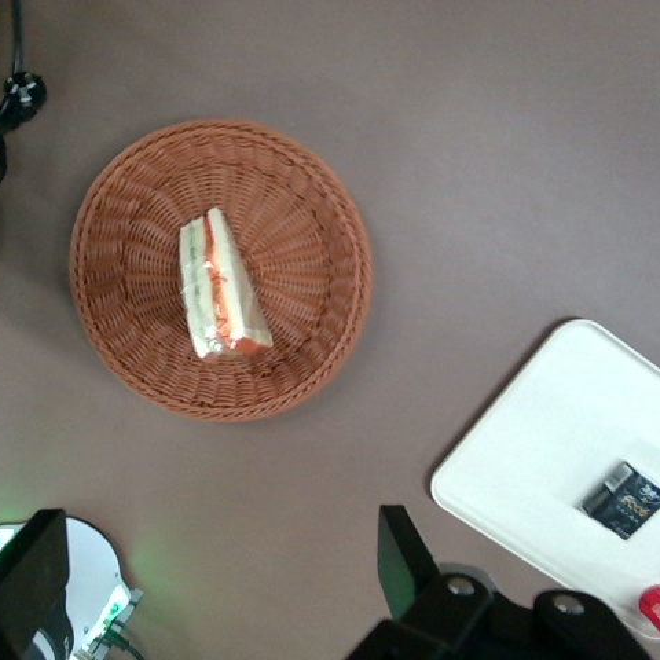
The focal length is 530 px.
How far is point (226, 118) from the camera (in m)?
0.530
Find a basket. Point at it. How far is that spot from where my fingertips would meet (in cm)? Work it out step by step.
Where the fingertips would meet: pixel (252, 507), depth: about 16.3 cm
Basket: pixel (290, 212), depth: about 53.7 cm
Ahead = object depth - fingertip depth = 53.7 - 16.3 = 37.4 cm
Right of the fingertips: about 1.1 cm
Down from the fingertips: about -17.8 cm
Straight-line distance = sqrt(ahead^2 + right^2 + down^2) = sqrt(37.4^2 + 1.1^2 + (-17.8)^2) = 41.4 cm
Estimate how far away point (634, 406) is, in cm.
58.5
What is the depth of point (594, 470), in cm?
60.8
